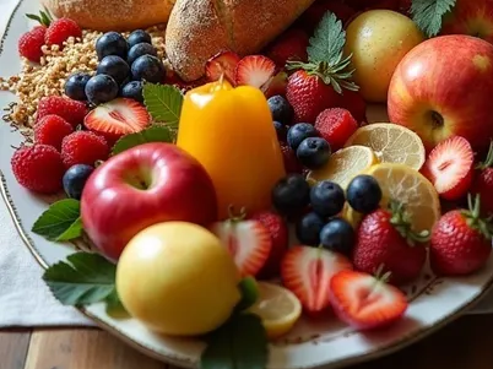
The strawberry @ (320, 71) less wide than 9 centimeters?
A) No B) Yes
B) Yes
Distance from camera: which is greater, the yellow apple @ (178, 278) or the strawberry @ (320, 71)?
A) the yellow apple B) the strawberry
B) the strawberry
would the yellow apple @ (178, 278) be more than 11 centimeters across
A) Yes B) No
B) No
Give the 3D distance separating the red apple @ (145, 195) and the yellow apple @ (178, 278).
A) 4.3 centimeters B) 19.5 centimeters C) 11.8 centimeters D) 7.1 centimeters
D) 7.1 centimeters
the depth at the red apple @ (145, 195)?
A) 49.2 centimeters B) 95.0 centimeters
B) 95.0 centimeters
